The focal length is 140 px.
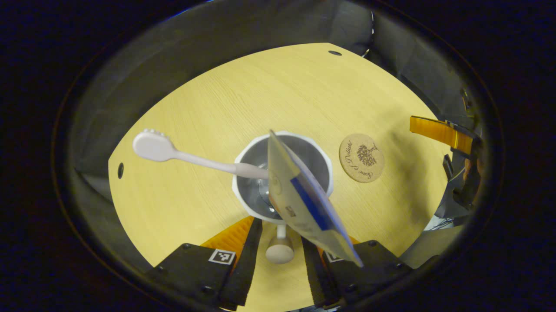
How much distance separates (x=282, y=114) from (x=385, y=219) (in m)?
0.29

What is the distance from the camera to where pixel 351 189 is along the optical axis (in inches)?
7.52

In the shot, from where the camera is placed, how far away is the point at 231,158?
0.690 feet

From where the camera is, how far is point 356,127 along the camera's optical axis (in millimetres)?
217

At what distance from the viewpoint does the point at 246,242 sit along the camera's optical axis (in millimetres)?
82

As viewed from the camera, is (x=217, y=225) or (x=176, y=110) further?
(x=176, y=110)

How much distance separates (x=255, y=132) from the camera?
226 millimetres

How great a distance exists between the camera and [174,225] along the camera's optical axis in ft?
0.58

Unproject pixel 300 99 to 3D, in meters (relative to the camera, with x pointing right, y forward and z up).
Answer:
(0.045, 0.247, 0.133)

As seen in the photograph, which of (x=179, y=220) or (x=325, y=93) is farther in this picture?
(x=325, y=93)

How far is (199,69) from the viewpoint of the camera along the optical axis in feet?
1.09

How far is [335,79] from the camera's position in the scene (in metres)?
0.26

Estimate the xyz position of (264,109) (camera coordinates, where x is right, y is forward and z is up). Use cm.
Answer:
(-2.4, 24.4, 10.4)

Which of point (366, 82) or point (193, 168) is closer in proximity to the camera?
point (193, 168)

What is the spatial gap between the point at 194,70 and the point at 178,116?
0.818 ft

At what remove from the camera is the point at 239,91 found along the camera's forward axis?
0.874 feet

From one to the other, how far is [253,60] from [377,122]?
393mm

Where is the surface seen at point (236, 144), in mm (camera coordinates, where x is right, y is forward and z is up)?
(-67, 219, 25)

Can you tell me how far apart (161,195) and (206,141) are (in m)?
0.16

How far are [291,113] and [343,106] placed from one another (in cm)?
10.6

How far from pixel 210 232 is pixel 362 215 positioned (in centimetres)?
24.6
